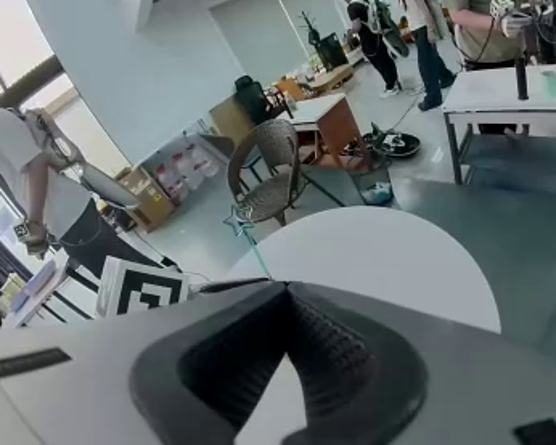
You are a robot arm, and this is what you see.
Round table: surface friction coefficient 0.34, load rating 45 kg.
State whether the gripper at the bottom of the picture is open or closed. The gripper is closed, with its fingertips meeting.
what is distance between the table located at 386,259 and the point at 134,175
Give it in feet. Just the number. 11.6
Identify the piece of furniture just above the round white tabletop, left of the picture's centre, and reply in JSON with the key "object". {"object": "wicker chair"}
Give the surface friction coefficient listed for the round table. 0.34
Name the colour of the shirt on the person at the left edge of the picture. White
